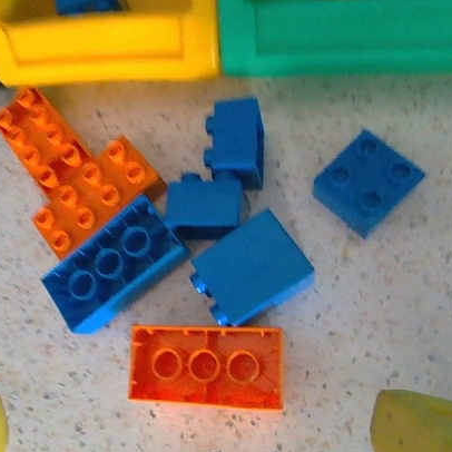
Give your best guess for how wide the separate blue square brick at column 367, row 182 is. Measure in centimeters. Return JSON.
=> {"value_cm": 3.4}
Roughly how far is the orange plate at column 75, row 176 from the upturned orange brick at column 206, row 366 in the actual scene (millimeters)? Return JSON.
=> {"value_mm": 113}
